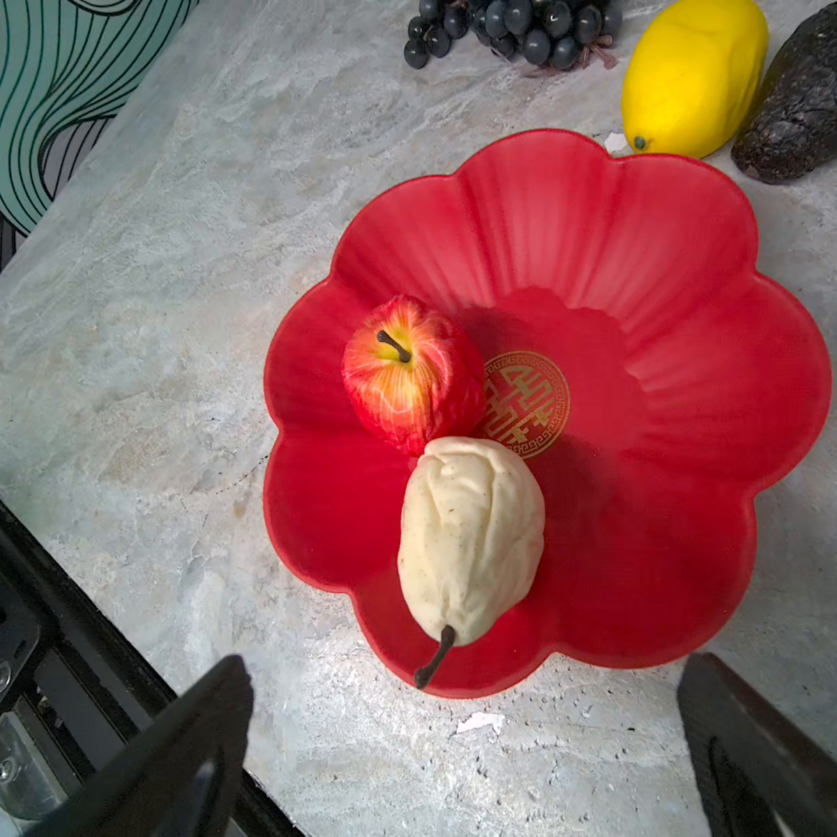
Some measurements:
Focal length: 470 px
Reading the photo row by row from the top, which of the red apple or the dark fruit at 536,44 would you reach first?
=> The dark fruit
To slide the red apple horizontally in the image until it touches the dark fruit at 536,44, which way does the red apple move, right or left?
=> Right
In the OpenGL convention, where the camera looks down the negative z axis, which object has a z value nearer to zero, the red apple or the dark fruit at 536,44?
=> The red apple
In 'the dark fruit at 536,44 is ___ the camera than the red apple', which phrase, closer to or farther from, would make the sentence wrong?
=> Closer to
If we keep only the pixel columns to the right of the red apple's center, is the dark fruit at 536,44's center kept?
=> Yes
